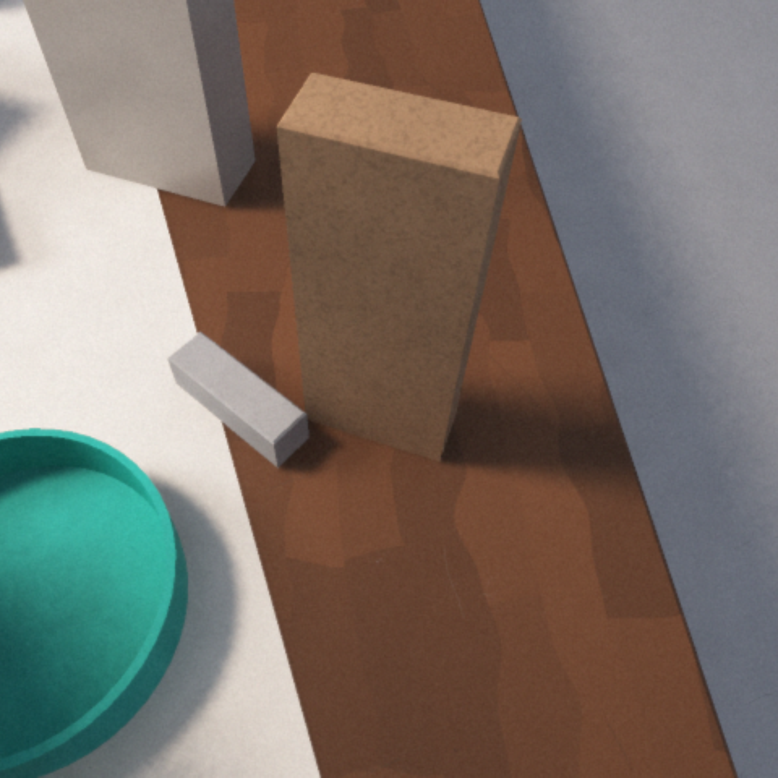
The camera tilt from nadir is 33°.
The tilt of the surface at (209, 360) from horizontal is 0°.
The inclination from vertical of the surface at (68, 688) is 90°.
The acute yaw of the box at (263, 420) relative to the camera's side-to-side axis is 40°.
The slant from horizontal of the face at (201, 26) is 90°.
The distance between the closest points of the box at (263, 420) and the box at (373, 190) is 5 mm.
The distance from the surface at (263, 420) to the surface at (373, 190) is 97 mm.
